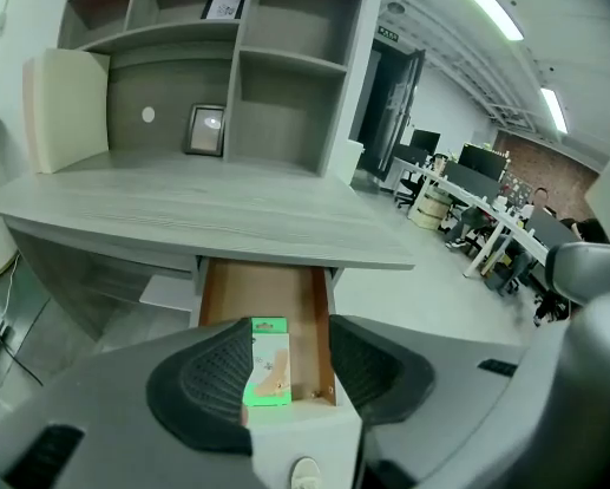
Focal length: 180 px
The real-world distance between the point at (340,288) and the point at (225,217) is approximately 1023 millimeters.
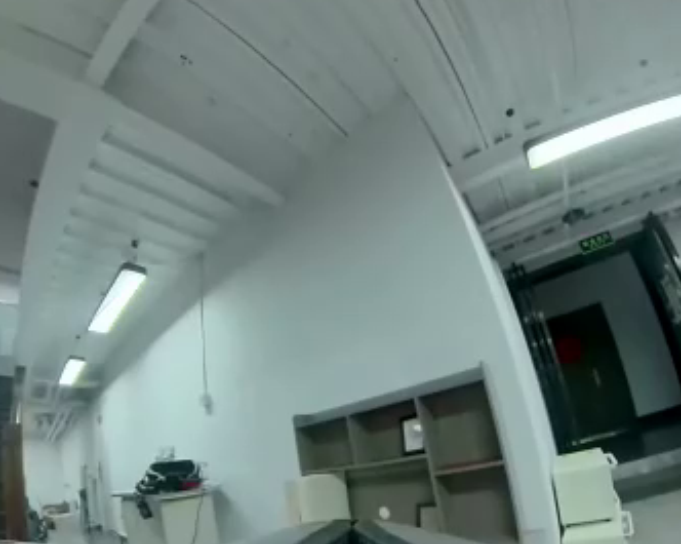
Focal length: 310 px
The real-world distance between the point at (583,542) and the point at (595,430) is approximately 4047 millimeters.
